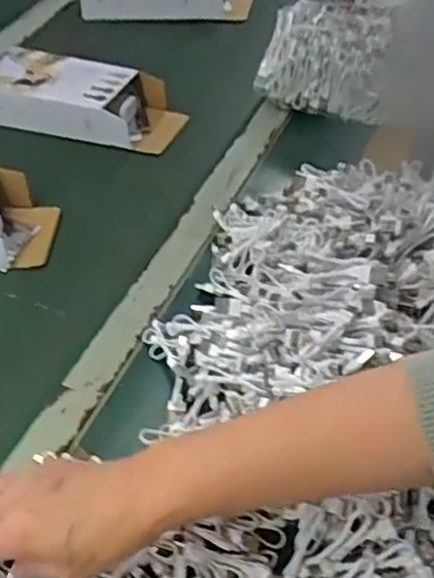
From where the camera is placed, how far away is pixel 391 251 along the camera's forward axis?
23.68 inches

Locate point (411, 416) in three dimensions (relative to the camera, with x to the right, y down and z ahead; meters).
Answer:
(0.099, 0.066, 0.347)

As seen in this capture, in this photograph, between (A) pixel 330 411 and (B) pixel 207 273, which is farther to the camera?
(B) pixel 207 273

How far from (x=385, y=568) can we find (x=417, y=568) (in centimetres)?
1.9

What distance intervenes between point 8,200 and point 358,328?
41.5 centimetres

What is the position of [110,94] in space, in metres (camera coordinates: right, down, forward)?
(-0.126, -0.222, 0.807)

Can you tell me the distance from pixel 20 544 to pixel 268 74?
0.64 metres

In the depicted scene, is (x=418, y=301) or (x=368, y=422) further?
(x=418, y=301)

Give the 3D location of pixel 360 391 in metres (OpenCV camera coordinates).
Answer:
(0.075, 0.055, 0.356)

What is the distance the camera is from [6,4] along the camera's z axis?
4.544 ft

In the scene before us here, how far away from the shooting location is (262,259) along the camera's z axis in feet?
1.98

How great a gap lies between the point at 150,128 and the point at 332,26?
0.759 feet

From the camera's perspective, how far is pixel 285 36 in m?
0.81

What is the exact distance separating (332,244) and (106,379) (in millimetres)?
223

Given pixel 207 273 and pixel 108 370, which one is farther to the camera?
pixel 207 273

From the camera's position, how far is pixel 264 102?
0.85 m

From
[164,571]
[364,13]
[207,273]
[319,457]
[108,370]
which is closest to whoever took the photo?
[319,457]

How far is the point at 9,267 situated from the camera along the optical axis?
669mm

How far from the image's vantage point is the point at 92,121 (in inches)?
31.67

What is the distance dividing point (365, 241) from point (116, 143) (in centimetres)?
35.9

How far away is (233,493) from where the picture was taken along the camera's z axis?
0.34 metres

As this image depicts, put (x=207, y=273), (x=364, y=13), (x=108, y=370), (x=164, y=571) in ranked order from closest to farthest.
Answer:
(x=164, y=571)
(x=108, y=370)
(x=207, y=273)
(x=364, y=13)

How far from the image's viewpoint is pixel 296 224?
0.61m
